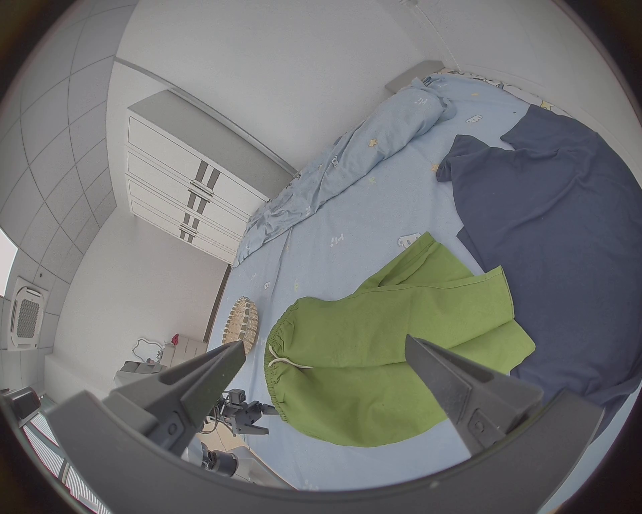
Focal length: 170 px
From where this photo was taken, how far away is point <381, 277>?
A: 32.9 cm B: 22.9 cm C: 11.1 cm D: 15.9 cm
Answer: A
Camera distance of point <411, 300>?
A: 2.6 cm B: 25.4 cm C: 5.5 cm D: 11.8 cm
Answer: B
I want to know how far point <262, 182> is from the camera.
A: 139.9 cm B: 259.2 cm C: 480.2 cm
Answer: A
